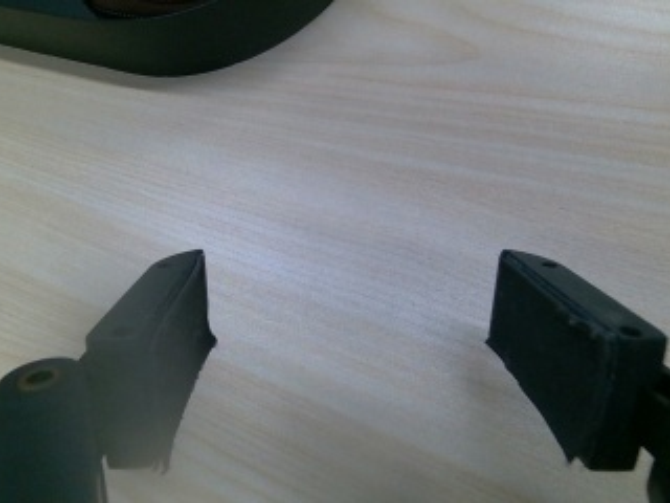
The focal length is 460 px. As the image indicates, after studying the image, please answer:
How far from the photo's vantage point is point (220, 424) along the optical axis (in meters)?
0.14

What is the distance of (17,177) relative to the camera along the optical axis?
18.2 centimetres

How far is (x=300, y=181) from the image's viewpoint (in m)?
0.16

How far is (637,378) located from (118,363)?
7.6cm

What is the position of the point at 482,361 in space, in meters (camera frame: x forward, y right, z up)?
(0.130, 0.041, -0.031)

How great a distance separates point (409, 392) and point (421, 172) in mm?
70

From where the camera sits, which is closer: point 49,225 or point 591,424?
point 591,424

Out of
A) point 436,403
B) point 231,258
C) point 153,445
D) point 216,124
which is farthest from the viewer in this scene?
point 216,124

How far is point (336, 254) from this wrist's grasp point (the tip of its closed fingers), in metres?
0.04

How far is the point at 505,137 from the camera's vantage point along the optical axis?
15.2 cm

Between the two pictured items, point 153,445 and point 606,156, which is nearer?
point 153,445

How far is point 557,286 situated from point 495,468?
0.211 feet

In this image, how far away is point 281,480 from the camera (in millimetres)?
127

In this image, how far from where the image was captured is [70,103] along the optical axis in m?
0.19

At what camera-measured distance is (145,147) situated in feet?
0.57

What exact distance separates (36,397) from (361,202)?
112 mm

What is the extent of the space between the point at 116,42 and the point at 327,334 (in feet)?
0.45

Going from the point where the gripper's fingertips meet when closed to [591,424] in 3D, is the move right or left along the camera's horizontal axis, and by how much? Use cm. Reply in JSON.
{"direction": "right", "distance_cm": 3.7}

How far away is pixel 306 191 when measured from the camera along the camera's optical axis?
157 mm

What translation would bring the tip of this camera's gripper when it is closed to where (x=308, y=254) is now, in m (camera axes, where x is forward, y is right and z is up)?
(0.036, -0.011, 0.005)

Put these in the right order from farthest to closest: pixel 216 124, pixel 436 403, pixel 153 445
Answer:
pixel 216 124, pixel 436 403, pixel 153 445

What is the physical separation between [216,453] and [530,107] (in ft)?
0.48

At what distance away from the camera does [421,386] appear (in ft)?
0.43

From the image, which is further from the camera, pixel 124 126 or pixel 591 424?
pixel 124 126

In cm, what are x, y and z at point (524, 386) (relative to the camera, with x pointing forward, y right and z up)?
(9.2, 3.7, -2.7)

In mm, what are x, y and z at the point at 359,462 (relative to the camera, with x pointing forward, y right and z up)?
(126, 7, -58)

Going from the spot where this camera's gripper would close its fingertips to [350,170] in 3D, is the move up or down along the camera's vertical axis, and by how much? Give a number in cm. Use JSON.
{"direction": "up", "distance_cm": 3.4}
